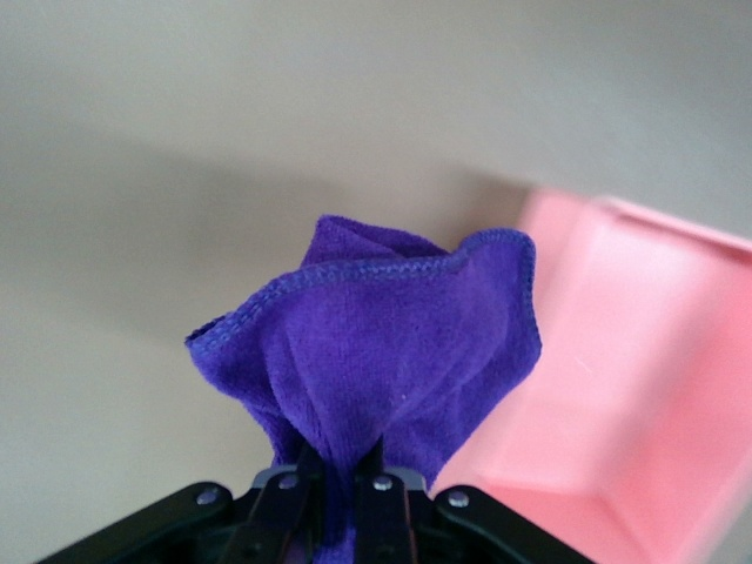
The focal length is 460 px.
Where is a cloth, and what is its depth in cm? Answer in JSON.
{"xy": [397, 337], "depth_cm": 14.9}
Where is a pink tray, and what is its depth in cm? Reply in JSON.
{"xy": [619, 449], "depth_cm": 48.8}
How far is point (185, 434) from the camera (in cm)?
42.3
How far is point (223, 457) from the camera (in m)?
0.439
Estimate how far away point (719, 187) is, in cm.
38.5
